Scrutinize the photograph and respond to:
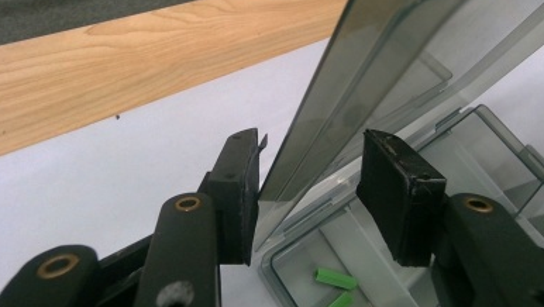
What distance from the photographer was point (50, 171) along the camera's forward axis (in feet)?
0.57

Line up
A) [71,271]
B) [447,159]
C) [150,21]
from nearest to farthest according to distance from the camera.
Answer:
[71,271]
[447,159]
[150,21]

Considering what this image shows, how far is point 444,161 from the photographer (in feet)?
0.66

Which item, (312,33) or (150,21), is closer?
(150,21)

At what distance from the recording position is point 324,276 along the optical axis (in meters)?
0.17

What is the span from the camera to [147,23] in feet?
0.86

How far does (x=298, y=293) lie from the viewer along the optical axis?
0.565 feet

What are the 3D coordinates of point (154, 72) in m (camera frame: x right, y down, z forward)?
(-0.092, -0.064, 0.242)

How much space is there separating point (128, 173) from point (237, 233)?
0.13 m

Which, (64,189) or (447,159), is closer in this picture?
(64,189)

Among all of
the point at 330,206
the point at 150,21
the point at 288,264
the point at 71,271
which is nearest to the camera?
the point at 71,271

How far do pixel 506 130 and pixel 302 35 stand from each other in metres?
0.19

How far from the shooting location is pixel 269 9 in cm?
30.4

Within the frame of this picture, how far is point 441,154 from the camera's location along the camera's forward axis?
20.2cm

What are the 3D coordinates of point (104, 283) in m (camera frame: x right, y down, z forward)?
(-0.035, 0.027, 0.065)

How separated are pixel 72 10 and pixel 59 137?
1.18 metres

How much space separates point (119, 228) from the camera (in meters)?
0.17

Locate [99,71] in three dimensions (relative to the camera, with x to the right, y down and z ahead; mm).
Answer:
(-130, -62, 232)

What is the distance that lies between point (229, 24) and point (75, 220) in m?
0.20

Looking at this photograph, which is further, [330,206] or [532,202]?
[532,202]

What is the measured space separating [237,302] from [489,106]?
280 millimetres

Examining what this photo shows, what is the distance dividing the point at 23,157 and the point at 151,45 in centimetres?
12.7

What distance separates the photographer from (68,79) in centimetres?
22.4
